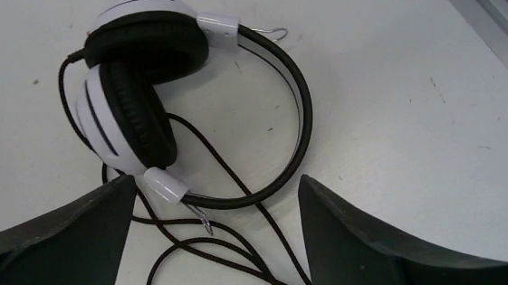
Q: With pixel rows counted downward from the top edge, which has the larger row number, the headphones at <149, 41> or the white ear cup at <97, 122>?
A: the white ear cup
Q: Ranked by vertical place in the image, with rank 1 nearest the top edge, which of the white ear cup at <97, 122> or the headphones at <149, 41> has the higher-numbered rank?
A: the white ear cup
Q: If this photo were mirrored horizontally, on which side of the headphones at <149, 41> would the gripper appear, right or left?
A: left
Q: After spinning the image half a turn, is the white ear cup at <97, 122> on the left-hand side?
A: no
